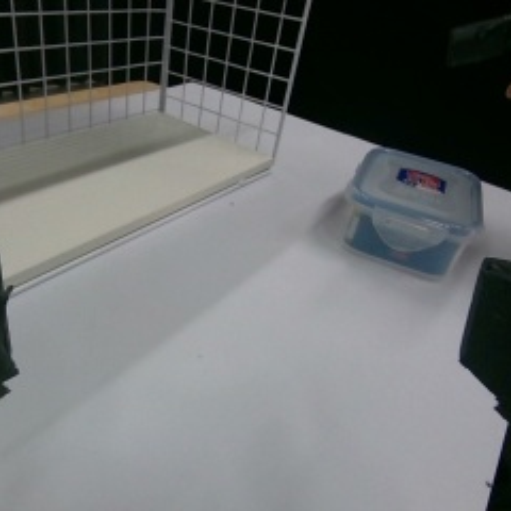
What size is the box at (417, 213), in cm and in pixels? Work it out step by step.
Actual span ≈ 8.9 cm
Opposite edges: (346, 190), (475, 233)
Apparent span = √((475 − 346)² + (233 − 190)²) = 136 px
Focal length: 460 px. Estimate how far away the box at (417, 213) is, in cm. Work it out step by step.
Distance = focal length × actual span ÷ apparent span = 460 × 8.9 ÷ 136 = 30.1 cm
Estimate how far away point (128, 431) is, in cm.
20.6
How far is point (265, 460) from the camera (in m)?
0.202
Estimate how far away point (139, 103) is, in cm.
57.2
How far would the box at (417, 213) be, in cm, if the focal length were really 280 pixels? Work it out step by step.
Distance = focal length × actual span ÷ apparent span = 280 × 8.9 ÷ 136 = 18.3 cm
